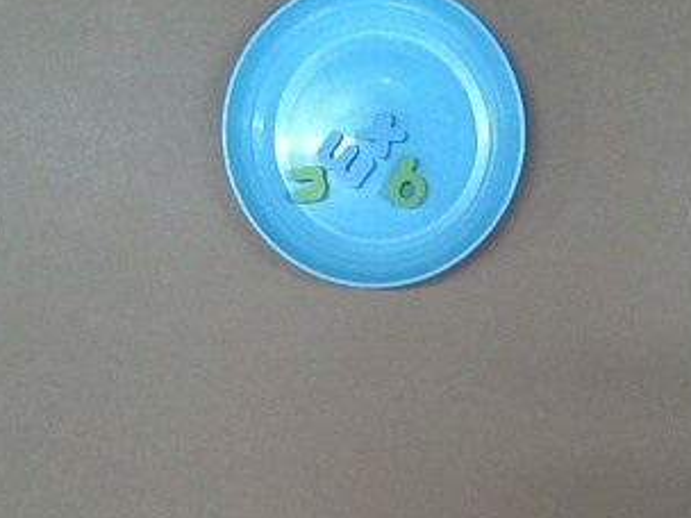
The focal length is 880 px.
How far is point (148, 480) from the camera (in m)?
0.644
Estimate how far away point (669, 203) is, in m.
0.609
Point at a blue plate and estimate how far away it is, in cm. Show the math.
Position in the image: (371, 107)
Endpoints: (223, 132), (523, 132)
Apparent size = 523 - 223 = 300 px
True size: about 19.9 cm
Depth = focal length * true size / apparent size = 880 * 19.9 / 300 = 58.4 cm
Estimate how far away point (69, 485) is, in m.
0.645
